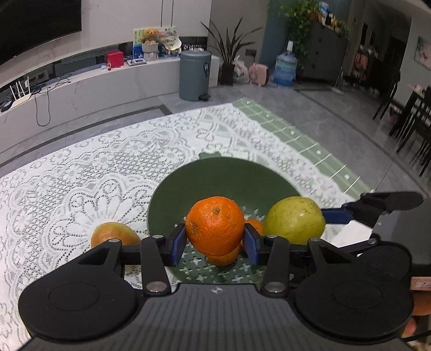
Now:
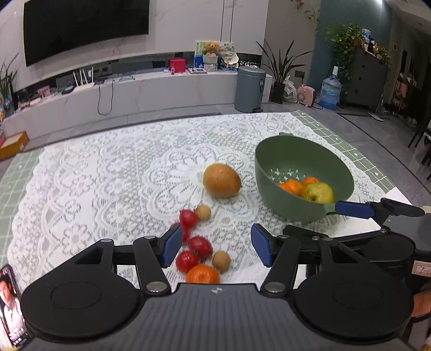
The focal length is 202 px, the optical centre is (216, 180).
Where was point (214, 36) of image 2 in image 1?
[152, 22]
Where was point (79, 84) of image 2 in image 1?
[16, 97]
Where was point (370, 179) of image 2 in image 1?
[339, 189]
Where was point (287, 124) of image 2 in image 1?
[226, 121]
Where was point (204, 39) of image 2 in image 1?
[143, 26]
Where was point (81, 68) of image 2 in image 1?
[17, 80]
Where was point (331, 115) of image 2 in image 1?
[287, 92]
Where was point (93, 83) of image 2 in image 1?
[30, 94]
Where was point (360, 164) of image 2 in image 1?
[324, 167]
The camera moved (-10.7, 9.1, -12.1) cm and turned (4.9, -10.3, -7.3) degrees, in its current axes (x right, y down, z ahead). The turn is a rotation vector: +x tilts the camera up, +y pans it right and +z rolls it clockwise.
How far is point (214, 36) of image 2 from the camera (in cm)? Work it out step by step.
Match in image 1: (152, 22)
Lens distortion: too large to triangulate
Depth ≈ 159.1 cm
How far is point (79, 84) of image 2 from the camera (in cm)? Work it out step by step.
Match in image 1: (16, 97)
Lens distortion: too large to triangulate
Depth ≈ 135.9 cm
